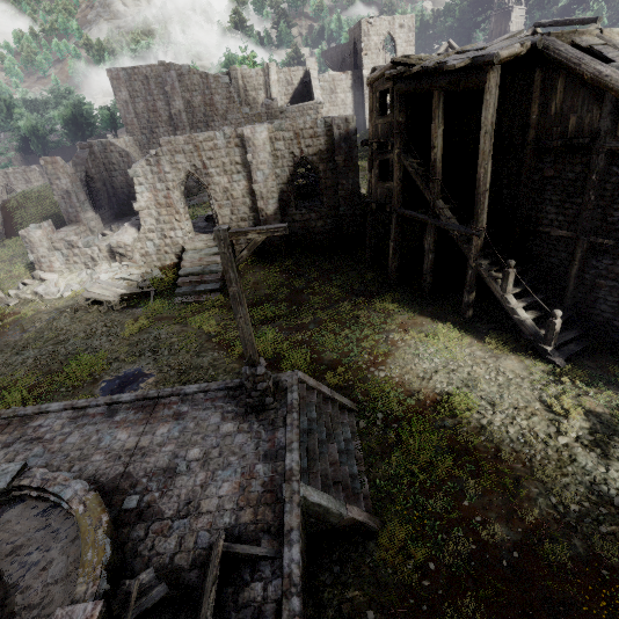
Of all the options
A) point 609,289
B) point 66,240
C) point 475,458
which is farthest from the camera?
point 66,240

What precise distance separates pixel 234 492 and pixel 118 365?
9.84 metres

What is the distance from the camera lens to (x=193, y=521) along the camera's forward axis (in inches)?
293

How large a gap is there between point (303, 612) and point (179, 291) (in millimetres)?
17255

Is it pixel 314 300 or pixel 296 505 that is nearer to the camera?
pixel 296 505

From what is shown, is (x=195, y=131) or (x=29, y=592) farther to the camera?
(x=195, y=131)

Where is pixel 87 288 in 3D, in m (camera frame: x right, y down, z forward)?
(-13.25, -1.33, 22.99)

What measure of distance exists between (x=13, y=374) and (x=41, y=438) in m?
7.63

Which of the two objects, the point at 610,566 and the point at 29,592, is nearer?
the point at 29,592

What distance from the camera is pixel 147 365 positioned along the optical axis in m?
15.2

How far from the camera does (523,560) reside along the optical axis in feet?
24.0

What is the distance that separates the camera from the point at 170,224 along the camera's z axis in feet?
76.1

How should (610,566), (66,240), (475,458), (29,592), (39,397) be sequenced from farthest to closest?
1. (66,240)
2. (39,397)
3. (475,458)
4. (610,566)
5. (29,592)

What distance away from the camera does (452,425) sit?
10439mm

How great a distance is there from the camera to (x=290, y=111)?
125ft

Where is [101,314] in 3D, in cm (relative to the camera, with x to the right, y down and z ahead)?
(-1071, 23, 1984)

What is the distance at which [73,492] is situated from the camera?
7.54 meters

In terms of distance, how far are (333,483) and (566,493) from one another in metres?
5.33

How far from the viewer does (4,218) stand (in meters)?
32.4

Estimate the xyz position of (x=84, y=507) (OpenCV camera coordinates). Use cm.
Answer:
(-414, 364, 721)

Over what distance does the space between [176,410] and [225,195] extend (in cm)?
1559

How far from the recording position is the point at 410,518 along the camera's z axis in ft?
27.3

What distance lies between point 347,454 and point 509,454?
4146 mm
